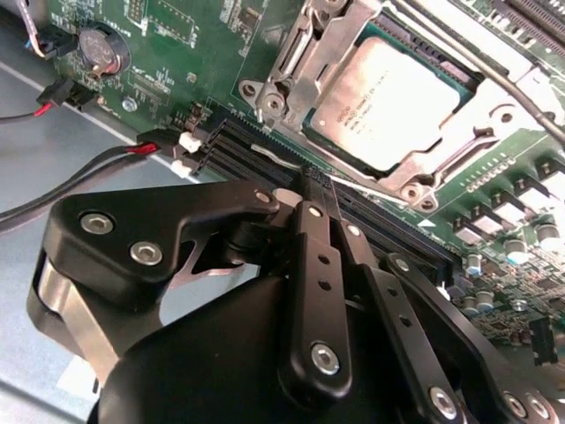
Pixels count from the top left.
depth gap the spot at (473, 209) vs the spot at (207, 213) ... 2.2 inches
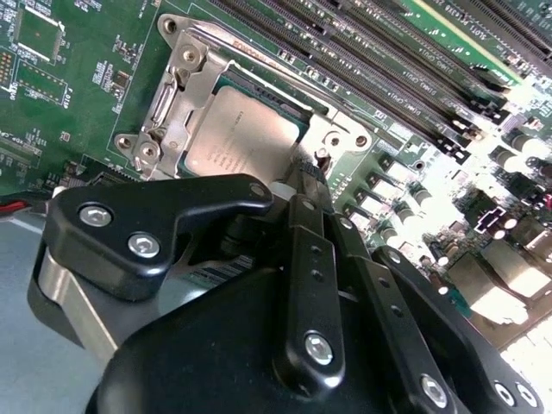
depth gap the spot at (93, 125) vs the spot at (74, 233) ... 3.4 inches
